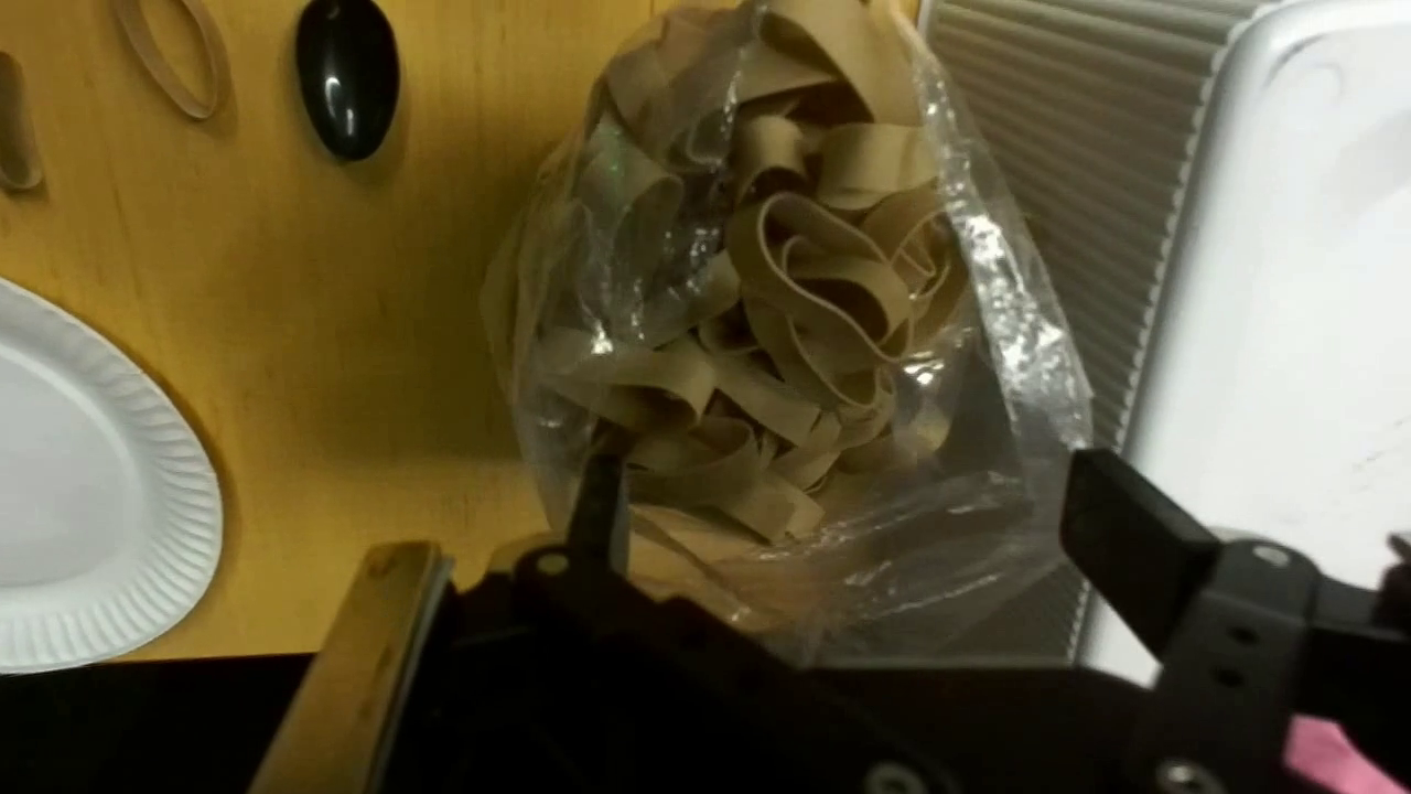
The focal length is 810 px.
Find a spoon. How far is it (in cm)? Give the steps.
Pixel: (348, 79)
Edges: (299, 81), (399, 81)
Size in pixels = 399 − 299 = 100 px
Real size ≈ 3.4 cm
Depth = focal length × real size / size in pixels = 810 × 3.4 / 100 = 27.5 cm
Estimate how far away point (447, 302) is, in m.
0.342
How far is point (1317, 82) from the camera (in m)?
0.172
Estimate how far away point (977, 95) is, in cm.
27.2
